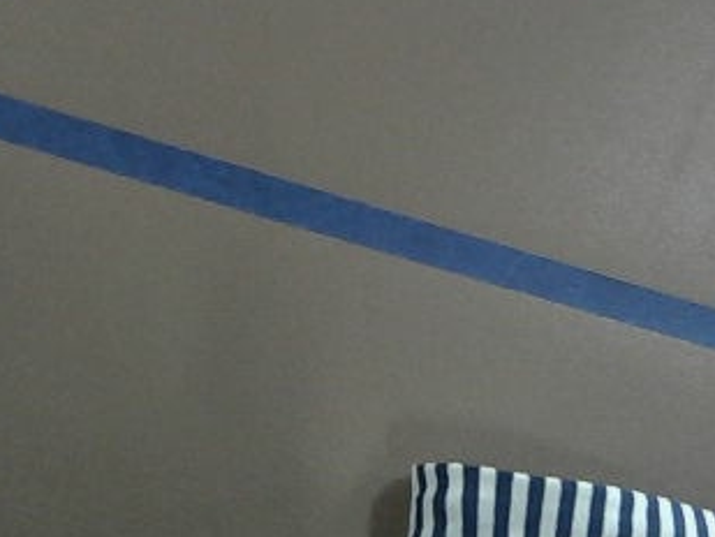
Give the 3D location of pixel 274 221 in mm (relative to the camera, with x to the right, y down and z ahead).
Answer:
(-18, -10, 238)

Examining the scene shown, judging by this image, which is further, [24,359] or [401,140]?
[401,140]

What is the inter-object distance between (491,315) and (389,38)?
71 millimetres

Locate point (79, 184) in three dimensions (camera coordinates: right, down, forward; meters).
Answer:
(-0.059, -0.018, 0.233)

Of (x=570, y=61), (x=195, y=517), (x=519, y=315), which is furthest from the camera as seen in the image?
(x=570, y=61)

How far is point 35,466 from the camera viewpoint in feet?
0.704

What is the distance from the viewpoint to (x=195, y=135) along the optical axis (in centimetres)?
24.1

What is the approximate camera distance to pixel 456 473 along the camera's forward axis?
0.723 ft

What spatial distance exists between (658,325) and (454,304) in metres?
0.049

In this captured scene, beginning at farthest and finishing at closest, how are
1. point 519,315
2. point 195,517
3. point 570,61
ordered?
point 570,61, point 519,315, point 195,517

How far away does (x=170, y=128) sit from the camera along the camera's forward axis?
24.1 cm

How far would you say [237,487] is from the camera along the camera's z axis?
0.220m

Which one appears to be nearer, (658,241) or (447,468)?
(447,468)

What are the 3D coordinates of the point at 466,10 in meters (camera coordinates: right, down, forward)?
(0.027, -0.063, 0.263)

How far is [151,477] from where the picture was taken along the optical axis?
8.56 inches

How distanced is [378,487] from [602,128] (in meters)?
0.103

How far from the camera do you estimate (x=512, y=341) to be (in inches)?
9.41

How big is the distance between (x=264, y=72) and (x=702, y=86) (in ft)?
0.361

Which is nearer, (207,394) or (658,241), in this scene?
(207,394)

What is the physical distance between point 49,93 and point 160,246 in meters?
0.042

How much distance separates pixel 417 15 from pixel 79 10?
0.256 ft

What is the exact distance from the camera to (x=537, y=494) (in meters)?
0.220

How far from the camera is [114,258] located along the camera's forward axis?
0.230 meters
